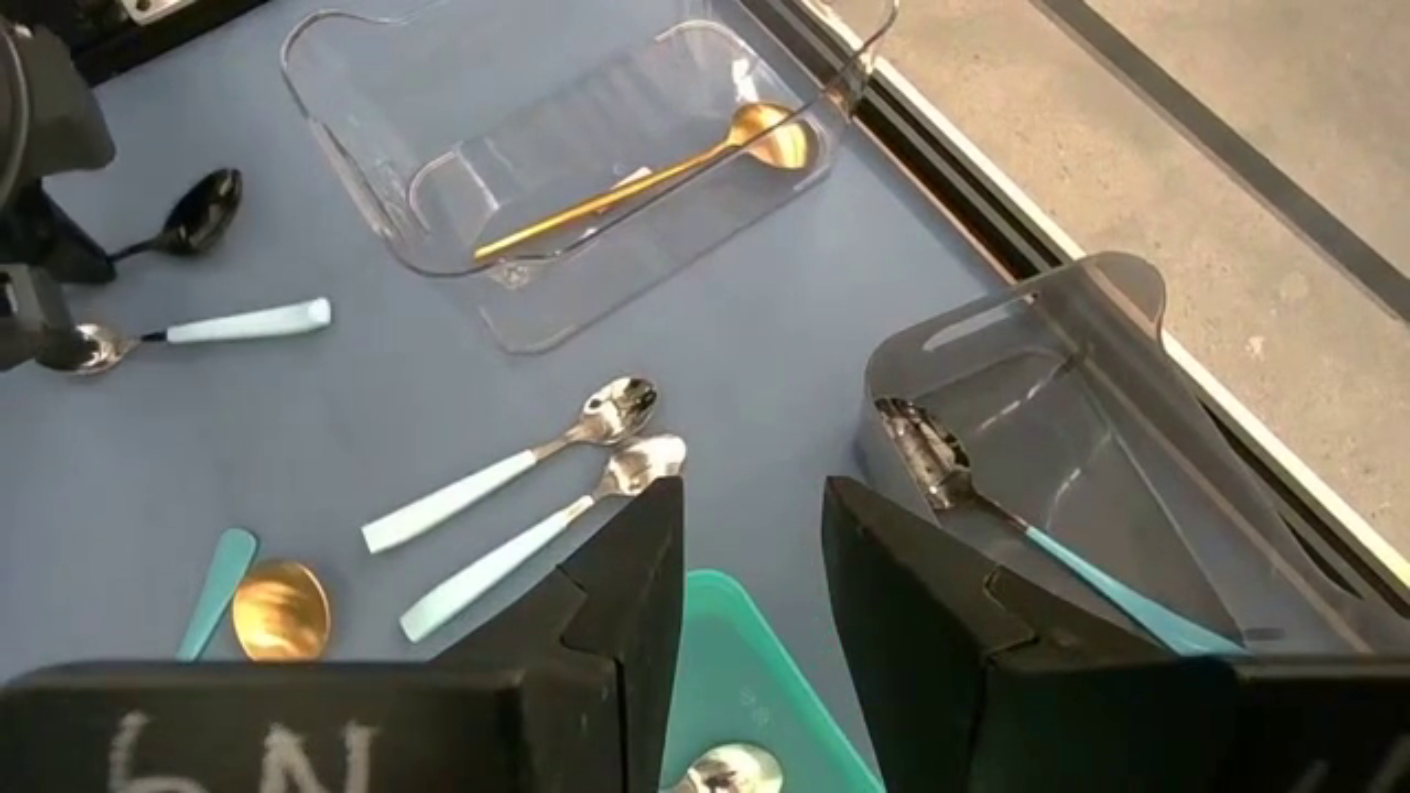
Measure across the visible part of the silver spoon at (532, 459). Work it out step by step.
Actual span ≈ 15.4 cm
Opposite edges: (375, 552), (655, 388)
Span in pixels = sqrt((655 - 375)^2 + (552 - 388)^2) = 324 px
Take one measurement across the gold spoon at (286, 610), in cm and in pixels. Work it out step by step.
Actual span ≈ 4.4 cm
Opposite edges: (234, 610), (329, 610)
Span in pixels = 329 - 234 = 95 px
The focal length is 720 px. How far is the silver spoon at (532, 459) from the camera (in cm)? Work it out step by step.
Distance = focal length * actual span / span in pixels = 720 * 15.4 / 324 = 34.2 cm
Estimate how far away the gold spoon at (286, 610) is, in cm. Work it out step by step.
Distance = focal length * actual span / span in pixels = 720 * 4.4 / 95 = 33.3 cm
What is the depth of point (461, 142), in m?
0.431
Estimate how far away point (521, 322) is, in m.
0.388
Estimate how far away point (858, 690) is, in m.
0.091
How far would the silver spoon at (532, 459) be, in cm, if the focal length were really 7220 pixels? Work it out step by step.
Distance = focal length * actual span / span in pixels = 7220 * 15.4 / 324 = 343.2 cm
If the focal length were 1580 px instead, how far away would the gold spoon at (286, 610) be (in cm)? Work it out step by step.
Distance = focal length * actual span / span in pixels = 1580 * 4.4 / 95 = 73.2 cm
